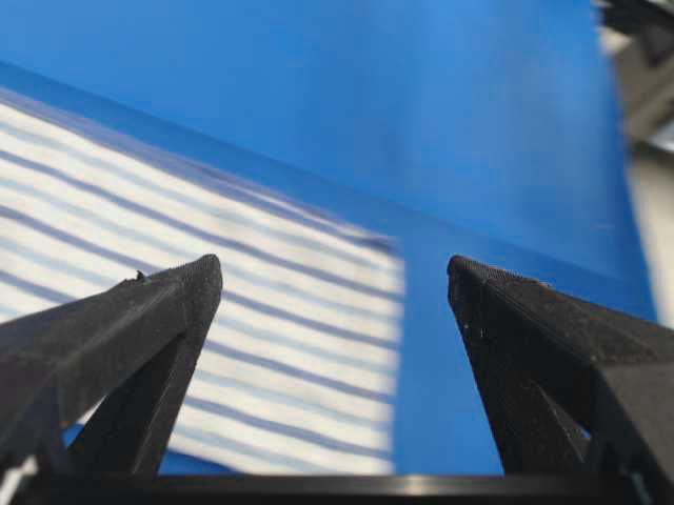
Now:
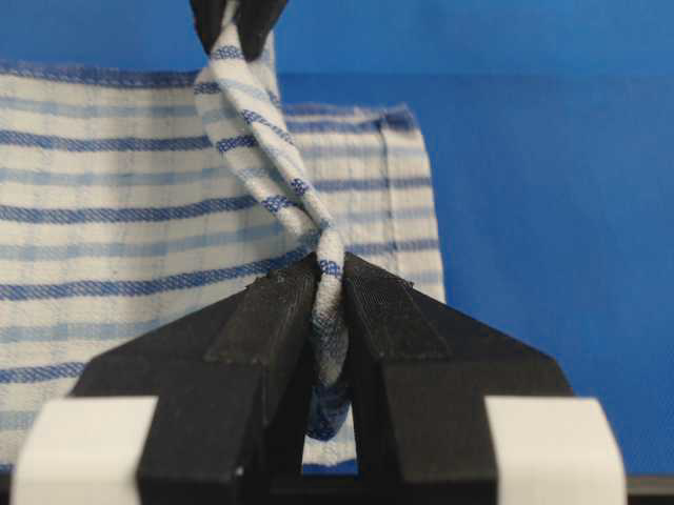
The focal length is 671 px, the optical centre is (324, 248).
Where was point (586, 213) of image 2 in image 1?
hidden
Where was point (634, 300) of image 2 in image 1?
hidden
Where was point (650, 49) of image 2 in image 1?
[551, 249]
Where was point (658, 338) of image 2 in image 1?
hidden
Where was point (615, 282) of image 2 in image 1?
hidden
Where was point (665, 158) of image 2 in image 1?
hidden
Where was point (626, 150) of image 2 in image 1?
hidden
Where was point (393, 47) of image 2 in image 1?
[381, 189]
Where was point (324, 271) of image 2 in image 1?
moved
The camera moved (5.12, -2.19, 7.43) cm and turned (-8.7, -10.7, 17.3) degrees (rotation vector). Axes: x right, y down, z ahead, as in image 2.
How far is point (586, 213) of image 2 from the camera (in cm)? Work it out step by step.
Match in image 1: hidden, so can't triangulate
Depth by eye ≈ 26.5 cm
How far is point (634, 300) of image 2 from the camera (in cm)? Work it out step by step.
Match in image 1: hidden, so can't triangulate
Depth by eye ≈ 25.1 cm
